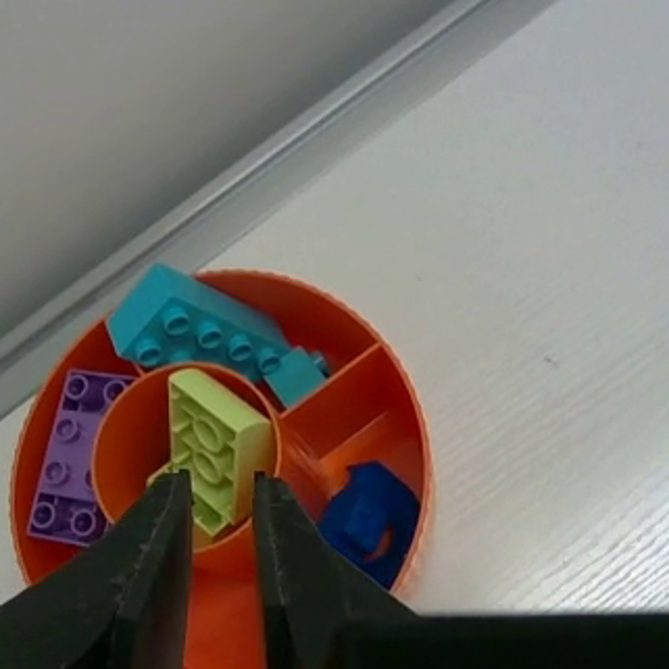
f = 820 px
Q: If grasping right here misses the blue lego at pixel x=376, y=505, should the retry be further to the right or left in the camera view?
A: Right
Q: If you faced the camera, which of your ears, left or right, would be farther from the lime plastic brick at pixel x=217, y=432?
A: Left
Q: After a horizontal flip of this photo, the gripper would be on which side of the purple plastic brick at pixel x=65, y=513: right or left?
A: Left
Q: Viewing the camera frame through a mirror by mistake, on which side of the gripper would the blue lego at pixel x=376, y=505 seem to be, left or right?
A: Left
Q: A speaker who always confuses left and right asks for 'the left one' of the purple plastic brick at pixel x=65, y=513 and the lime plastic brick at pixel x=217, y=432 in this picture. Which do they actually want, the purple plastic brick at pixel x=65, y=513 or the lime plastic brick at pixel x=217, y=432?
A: The lime plastic brick
